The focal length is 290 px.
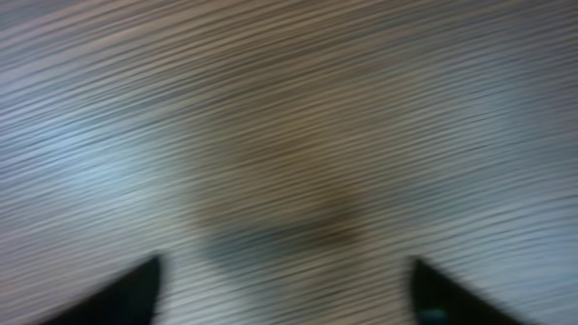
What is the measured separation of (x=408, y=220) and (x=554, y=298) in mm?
70

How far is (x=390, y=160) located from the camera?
0.108 meters

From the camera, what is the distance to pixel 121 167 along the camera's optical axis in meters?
0.108

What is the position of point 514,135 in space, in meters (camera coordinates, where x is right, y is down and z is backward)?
(0.084, -0.010, -0.107)

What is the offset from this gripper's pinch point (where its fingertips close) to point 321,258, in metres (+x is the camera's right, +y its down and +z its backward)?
(0.014, 0.003, -0.020)

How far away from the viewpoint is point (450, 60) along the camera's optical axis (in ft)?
0.336

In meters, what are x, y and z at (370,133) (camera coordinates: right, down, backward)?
(0.031, -0.010, -0.107)

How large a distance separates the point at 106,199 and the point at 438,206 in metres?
0.126

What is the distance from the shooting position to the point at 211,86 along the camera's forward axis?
0.339ft

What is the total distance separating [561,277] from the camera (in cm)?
11.6

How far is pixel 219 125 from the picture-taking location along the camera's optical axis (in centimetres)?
10.6

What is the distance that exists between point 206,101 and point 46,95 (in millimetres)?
57

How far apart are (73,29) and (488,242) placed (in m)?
0.172

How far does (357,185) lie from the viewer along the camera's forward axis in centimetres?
11.0

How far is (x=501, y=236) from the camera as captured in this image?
0.113 meters

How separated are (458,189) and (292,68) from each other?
0.252 ft

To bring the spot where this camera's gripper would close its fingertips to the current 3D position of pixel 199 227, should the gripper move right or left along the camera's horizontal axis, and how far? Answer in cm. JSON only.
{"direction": "left", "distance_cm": 3.3}

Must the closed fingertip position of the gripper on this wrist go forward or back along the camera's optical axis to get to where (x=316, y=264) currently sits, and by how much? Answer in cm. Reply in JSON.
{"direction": "forward", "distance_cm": 2.0}

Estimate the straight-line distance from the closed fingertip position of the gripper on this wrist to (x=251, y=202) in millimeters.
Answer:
28

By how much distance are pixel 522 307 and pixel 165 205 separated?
0.149 metres

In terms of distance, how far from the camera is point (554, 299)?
0.387 feet

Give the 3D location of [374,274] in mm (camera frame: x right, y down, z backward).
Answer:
(35, 45, -116)
